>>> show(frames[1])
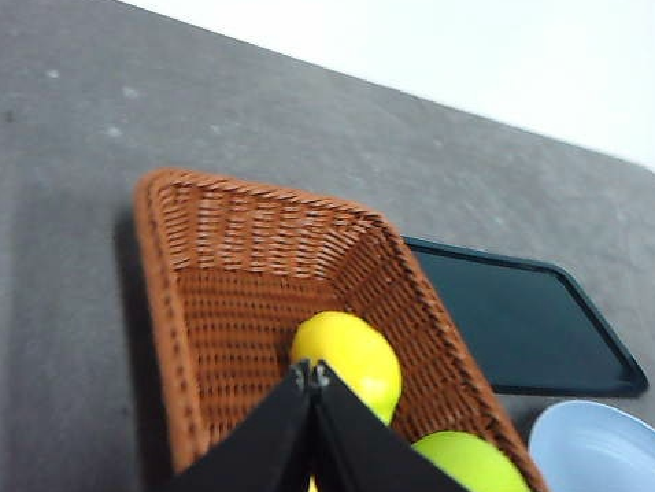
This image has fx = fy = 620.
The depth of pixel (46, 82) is 51.2 cm.
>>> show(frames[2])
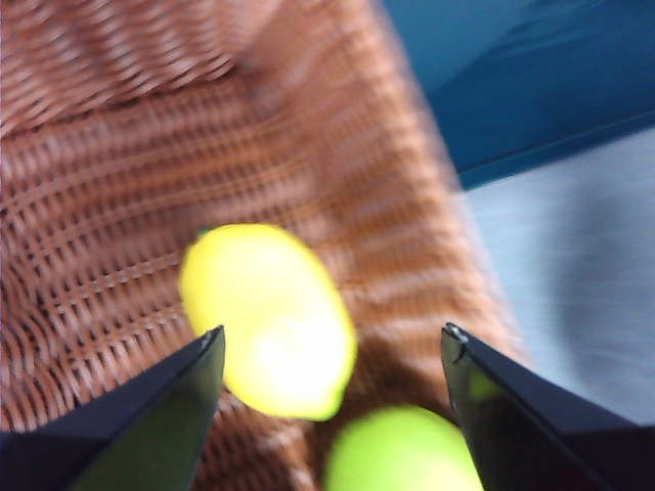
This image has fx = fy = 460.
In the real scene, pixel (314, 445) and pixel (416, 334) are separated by 6.9 cm, point to point.
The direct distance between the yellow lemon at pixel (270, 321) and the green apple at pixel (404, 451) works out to 6.5 cm.
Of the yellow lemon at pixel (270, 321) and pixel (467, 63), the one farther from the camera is pixel (467, 63).
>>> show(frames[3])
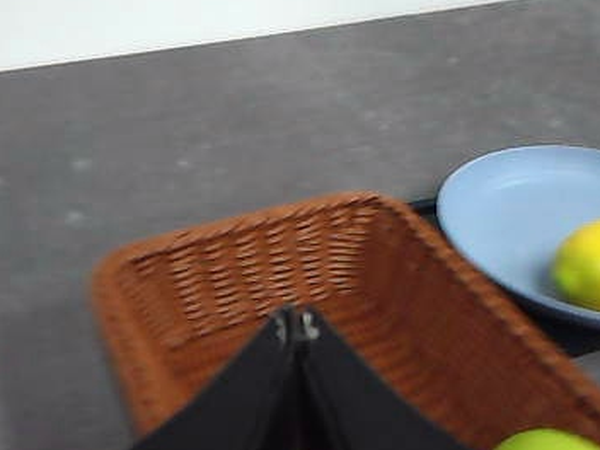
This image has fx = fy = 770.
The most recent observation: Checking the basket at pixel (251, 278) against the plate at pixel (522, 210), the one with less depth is the basket.
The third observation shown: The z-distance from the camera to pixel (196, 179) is 60.7 cm.
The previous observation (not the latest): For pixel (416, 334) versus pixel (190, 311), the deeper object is pixel (416, 334).
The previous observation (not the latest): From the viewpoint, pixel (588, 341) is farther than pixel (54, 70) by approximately 7.6 cm.
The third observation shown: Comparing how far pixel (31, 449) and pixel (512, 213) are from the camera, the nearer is pixel (31, 449).
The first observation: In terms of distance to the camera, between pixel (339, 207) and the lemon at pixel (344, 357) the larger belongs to pixel (339, 207).
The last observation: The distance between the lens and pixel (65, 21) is 74.8 cm.
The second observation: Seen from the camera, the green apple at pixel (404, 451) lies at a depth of 16.3 cm.
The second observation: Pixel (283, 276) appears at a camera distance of 16.5 cm.
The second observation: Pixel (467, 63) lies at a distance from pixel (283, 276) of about 17.2 cm.
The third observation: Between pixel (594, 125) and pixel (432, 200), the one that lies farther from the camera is pixel (594, 125).
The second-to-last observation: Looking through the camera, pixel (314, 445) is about 21.2 cm away.
